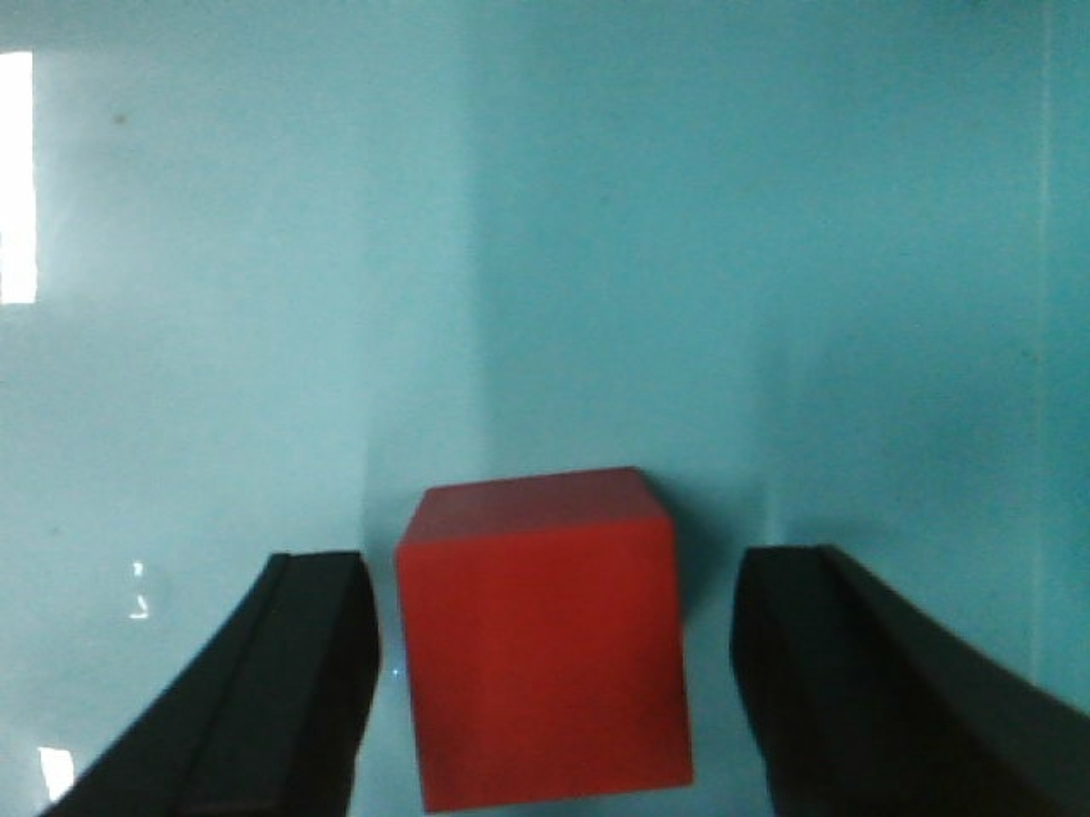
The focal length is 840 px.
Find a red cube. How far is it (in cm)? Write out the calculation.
Pixel: (539, 579)
Edges: (407, 652), (680, 623)
Size in pixels = √((680 − 407)² + (652 − 623)²) = 275 px
True size ≈ 3.5 cm
Distance from the camera = focal length × true size ÷ size in pixels = 840 × 3.5 ÷ 275 = 10.7 cm
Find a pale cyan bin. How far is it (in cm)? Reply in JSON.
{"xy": [372, 254], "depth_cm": 13.8}
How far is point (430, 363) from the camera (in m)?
0.140
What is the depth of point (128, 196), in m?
0.137
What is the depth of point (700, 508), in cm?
14.2
